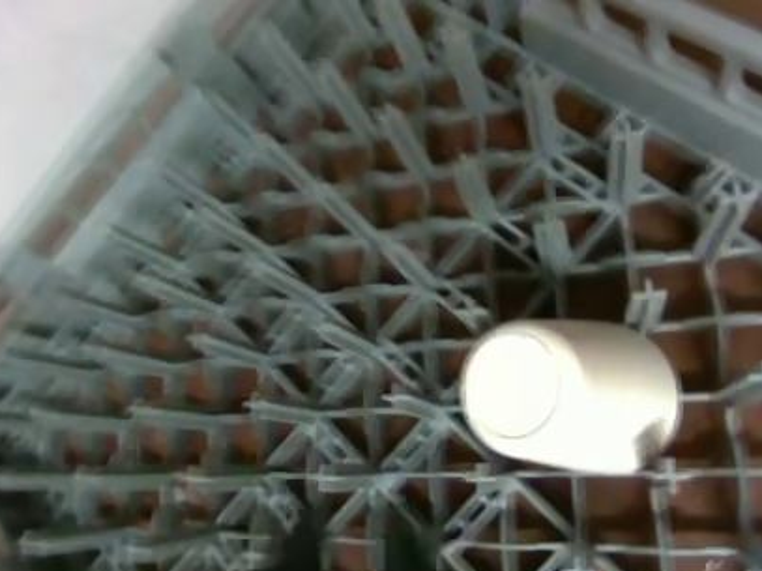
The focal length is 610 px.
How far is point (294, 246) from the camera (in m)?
0.407
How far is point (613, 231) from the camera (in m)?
0.334
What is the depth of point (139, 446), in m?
0.436
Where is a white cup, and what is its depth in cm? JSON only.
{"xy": [568, 397], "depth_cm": 23.3}
